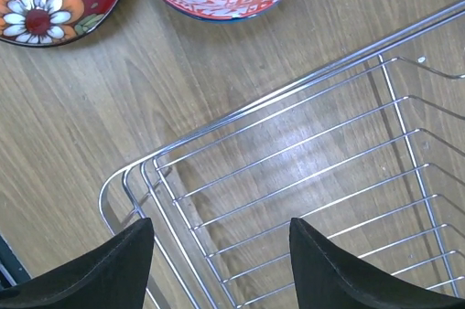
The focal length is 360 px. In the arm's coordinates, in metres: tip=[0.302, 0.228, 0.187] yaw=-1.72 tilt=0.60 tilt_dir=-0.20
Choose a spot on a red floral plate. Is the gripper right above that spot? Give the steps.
Red floral plate: pixel (26, 1)
Going straight down, the gripper lands at: (220, 148)
Offset right in the image ~ -0.142 m
Offset up in the image ~ 0.116 m
Image right, in the arm's axes = (cos(yaw), sin(yaw)) = (cos(-1.72), sin(-1.72)) = (-0.149, -0.989)
Image up, in the arm's axes = (-sin(yaw), cos(yaw)) = (0.989, -0.149)
Move = offset right * image right + offset up * image up = -0.142 * (-0.149, -0.989) + 0.116 * (0.989, -0.149) = (0.136, 0.123) m
Target = tip + move = (0.302, 0.228) + (0.136, 0.123) = (0.438, 0.351) m
Distance to move = sqrt(0.136**2 + 0.123**2) = 0.183 m
Lined up (within 0.02 m)? 0.183 >= 0.02, so no
